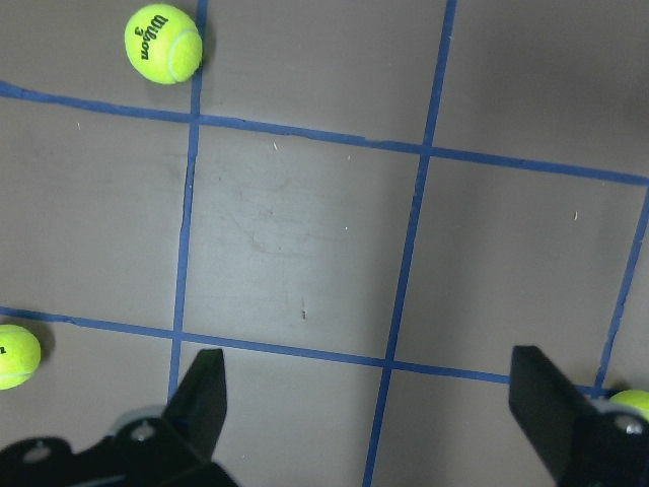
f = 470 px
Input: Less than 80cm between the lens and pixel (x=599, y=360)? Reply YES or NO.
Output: YES
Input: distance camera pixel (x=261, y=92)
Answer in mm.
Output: 471mm
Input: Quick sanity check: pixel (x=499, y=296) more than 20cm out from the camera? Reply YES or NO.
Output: YES
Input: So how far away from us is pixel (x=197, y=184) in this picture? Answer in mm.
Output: 490mm
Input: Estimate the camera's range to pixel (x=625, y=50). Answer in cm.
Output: 46.0cm
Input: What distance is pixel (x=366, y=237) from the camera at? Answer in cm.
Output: 49.9cm
